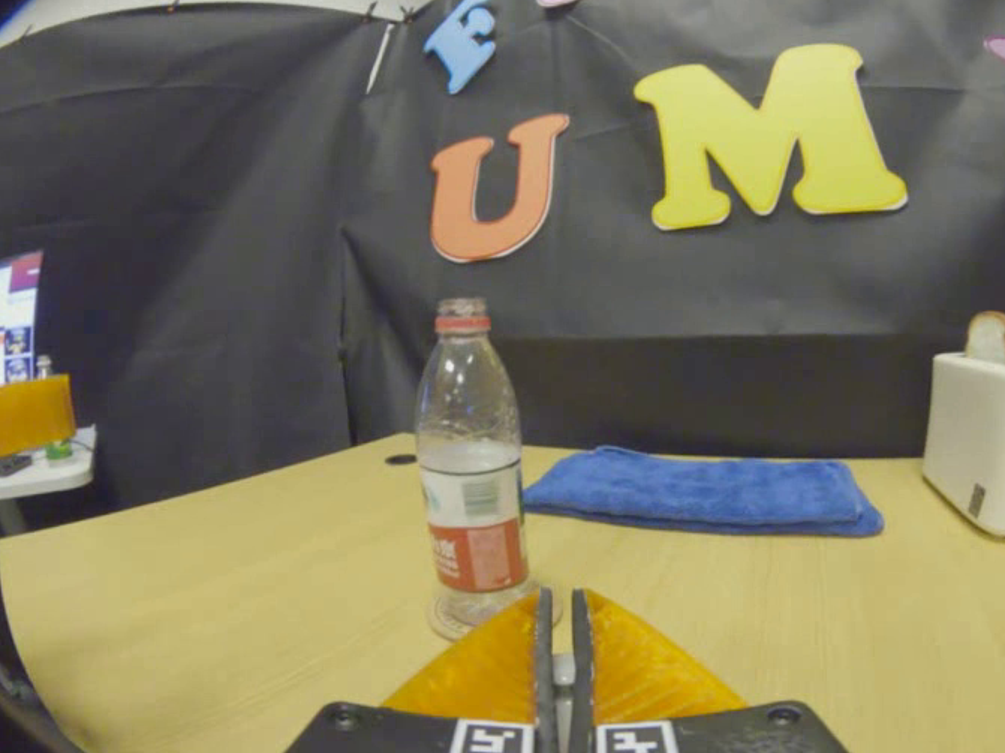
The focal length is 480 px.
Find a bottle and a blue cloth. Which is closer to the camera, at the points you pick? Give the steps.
Bottle: pixel (466, 427), depth: about 24.3 cm
Blue cloth: pixel (613, 484), depth: about 48.2 cm
Compare the depths: 24.3 < 48.2
Closer: bottle
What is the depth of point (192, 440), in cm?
79.7
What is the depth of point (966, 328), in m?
0.431
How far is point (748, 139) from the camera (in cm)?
56.7
